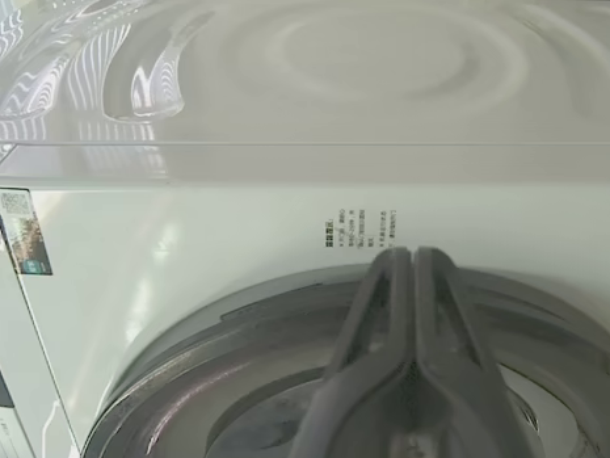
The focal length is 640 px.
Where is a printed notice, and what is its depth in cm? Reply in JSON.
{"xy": [358, 226], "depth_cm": 42.3}
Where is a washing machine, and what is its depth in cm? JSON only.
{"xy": [118, 200], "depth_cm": 40.9}
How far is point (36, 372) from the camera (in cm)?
48.7
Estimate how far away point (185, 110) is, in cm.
49.8
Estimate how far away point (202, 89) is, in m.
0.530
